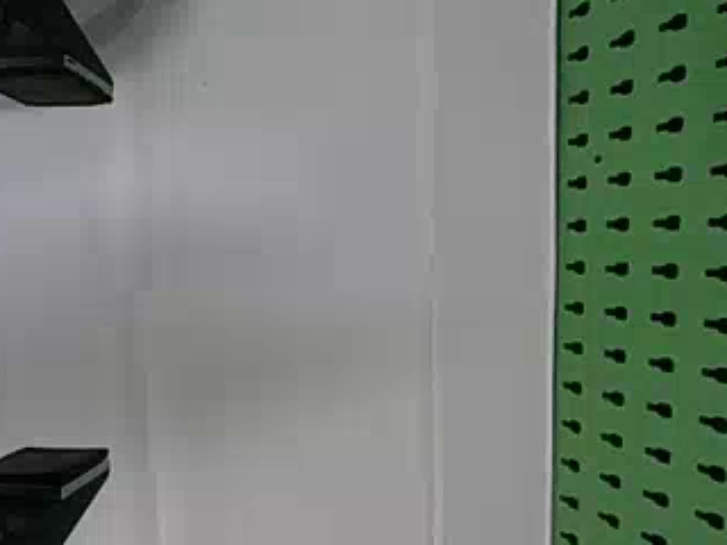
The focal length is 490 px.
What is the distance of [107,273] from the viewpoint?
32.5 cm

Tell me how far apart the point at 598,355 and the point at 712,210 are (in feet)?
0.639

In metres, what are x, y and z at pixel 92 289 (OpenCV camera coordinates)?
(-0.181, 0.011, 0.320)

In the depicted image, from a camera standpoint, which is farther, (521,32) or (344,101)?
(521,32)

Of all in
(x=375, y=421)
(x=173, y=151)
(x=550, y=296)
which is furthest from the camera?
(x=550, y=296)

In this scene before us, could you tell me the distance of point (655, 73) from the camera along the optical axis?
20.52 inches

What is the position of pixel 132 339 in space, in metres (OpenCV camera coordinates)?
(-0.162, 0.047, 0.336)

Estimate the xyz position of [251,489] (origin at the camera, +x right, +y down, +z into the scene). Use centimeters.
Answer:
(-9.2, 17.8, 39.5)

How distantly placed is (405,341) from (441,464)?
147mm

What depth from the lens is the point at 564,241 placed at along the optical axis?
0.610 m

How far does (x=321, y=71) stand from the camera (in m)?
0.413

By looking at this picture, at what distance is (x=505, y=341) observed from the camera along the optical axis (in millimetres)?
569

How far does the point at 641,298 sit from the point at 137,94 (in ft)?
1.711

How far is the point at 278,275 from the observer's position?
0.399 meters

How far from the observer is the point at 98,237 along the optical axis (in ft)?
1.052

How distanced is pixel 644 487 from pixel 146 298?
550 millimetres

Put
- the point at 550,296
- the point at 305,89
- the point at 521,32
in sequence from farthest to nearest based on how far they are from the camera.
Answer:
the point at 550,296
the point at 521,32
the point at 305,89

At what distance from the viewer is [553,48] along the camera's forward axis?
58.7cm

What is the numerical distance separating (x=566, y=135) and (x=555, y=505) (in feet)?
1.528

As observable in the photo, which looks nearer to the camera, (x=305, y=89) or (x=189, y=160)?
(x=189, y=160)

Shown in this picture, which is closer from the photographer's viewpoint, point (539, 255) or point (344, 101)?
point (344, 101)

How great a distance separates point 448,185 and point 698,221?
0.249 metres

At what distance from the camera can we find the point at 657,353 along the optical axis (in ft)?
1.729
